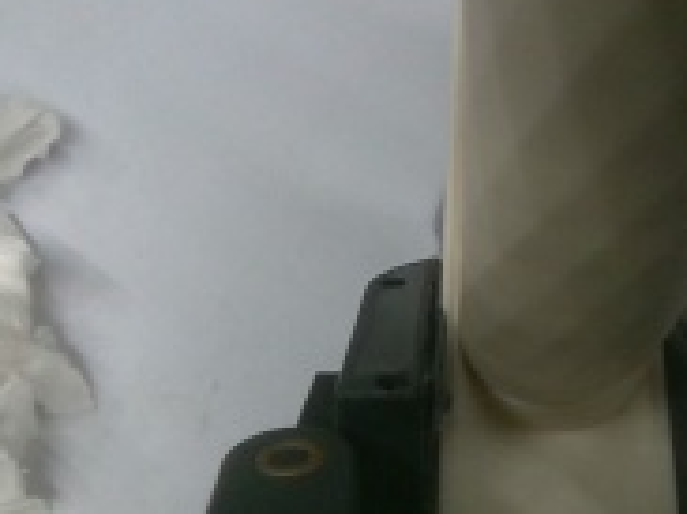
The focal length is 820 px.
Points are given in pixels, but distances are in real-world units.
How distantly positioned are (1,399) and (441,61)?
0.445 feet

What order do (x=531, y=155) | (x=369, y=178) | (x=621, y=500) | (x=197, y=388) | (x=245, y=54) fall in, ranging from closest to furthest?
(x=531, y=155)
(x=621, y=500)
(x=197, y=388)
(x=369, y=178)
(x=245, y=54)

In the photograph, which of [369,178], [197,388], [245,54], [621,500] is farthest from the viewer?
[245,54]

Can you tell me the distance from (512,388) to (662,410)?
0.017m

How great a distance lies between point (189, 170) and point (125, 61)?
0.041m

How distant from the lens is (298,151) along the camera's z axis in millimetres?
215

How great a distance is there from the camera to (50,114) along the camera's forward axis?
0.227 m

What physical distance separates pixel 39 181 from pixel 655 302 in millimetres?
185

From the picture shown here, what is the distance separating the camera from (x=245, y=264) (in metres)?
0.202

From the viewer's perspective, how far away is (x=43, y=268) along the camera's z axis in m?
0.207

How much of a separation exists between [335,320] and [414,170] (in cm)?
4.5

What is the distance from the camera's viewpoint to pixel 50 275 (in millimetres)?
206

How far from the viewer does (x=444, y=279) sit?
102 millimetres

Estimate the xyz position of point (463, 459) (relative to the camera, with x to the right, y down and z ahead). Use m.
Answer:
(0.013, 0.021, 0.084)

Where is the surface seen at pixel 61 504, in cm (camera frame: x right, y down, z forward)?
(-5.9, 5.3, 18.1)

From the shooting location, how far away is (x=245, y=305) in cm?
19.7

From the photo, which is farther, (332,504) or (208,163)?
(208,163)

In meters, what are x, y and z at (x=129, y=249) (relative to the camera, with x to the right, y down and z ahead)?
(-0.051, -0.002, 0.207)

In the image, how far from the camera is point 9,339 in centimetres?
18.2

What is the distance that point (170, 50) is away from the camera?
234 mm

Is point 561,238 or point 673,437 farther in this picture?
point 673,437

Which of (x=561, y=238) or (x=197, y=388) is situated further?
(x=197, y=388)
